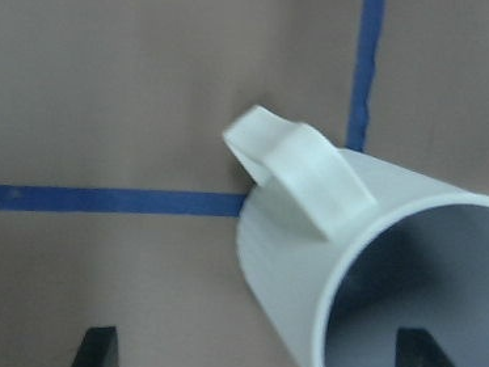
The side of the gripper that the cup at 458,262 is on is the right.
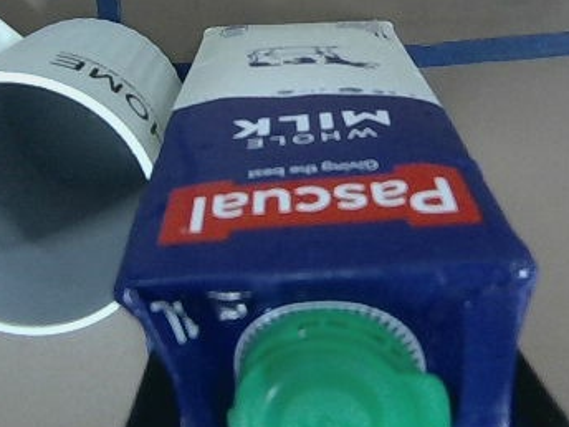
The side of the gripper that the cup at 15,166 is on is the left.
